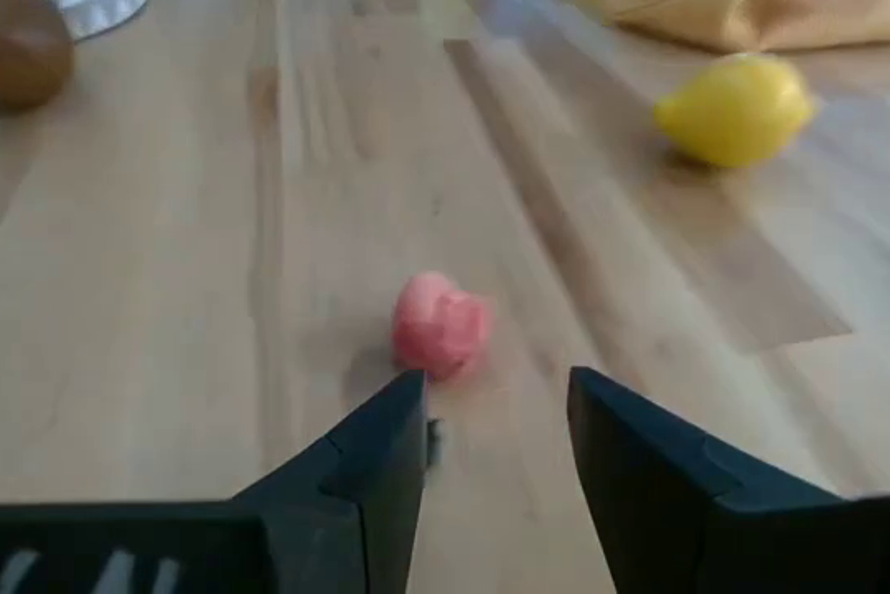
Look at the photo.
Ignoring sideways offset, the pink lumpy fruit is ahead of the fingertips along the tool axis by 3.5 cm.
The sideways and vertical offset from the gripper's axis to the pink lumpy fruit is 1.4 cm left and 0.3 cm up.
